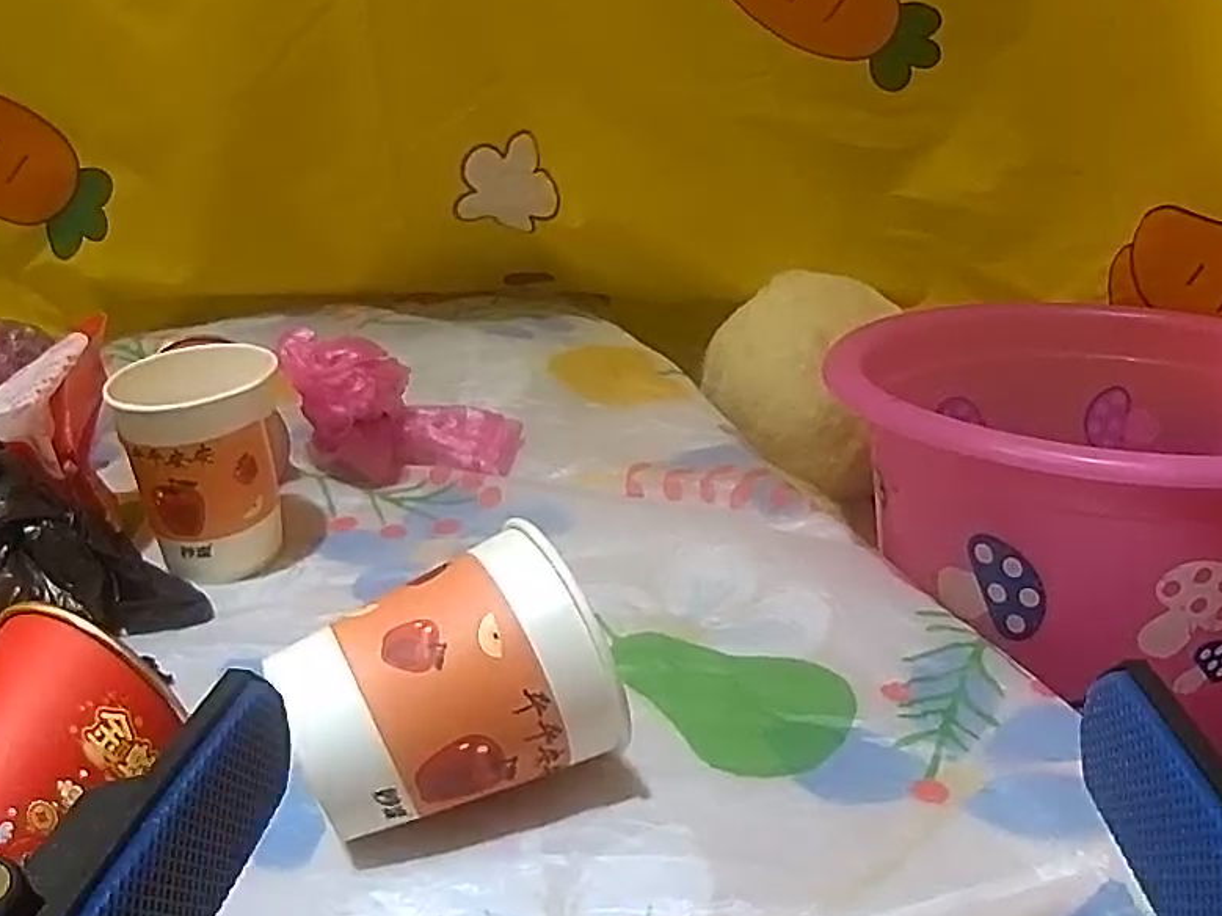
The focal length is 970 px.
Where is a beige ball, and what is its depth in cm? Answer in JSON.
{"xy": [794, 369], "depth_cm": 54.6}
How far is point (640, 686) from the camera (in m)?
0.30
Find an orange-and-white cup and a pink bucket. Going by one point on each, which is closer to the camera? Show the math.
Orange-and-white cup: at (457, 684), depth: about 22.2 cm
Pink bucket: at (1116, 487), depth: about 27.2 cm
Depths: 22.2 < 27.2
Answer: orange-and-white cup
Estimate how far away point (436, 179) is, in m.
0.53
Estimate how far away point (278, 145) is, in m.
0.52
